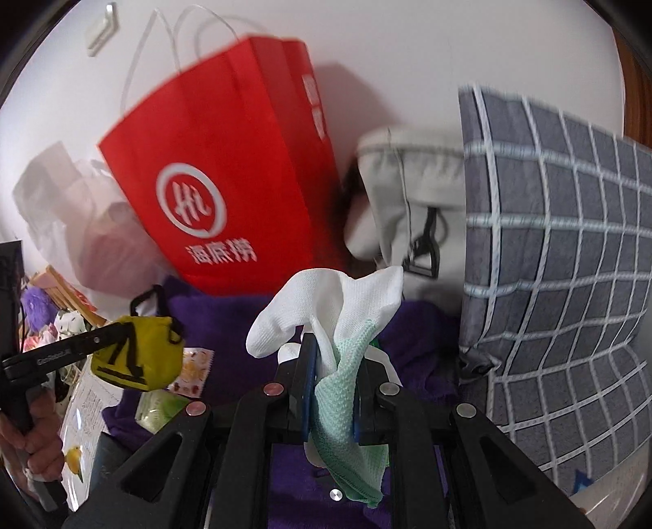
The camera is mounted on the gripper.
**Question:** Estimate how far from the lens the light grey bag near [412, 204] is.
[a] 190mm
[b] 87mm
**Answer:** [a] 190mm

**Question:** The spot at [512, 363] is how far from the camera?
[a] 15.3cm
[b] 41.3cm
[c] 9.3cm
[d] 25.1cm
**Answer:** [a] 15.3cm

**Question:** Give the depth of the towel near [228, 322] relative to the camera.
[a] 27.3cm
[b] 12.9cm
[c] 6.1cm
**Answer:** [a] 27.3cm

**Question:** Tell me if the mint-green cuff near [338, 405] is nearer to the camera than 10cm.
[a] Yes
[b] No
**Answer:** [a] Yes

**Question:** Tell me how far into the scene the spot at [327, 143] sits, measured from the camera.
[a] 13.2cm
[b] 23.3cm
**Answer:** [b] 23.3cm

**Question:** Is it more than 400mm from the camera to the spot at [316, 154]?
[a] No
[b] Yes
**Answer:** [a] No

